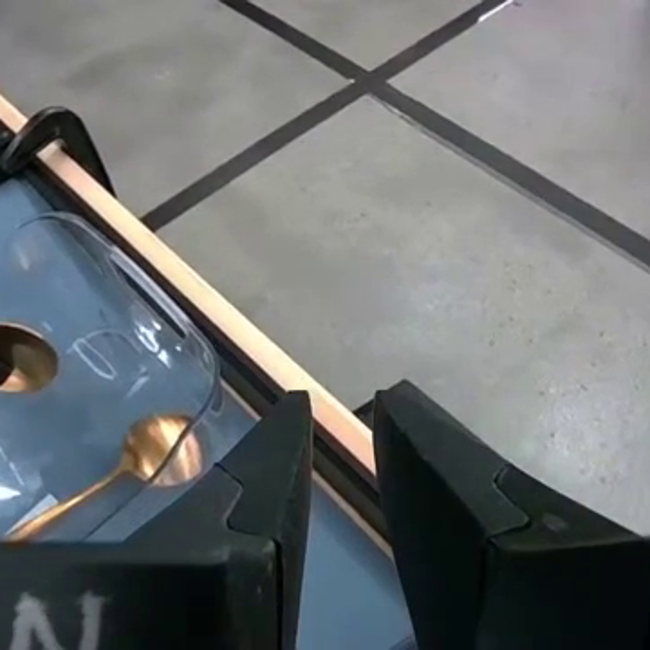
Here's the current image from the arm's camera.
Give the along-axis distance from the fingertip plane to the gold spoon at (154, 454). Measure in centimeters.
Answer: 20.6
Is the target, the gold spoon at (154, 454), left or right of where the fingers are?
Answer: left
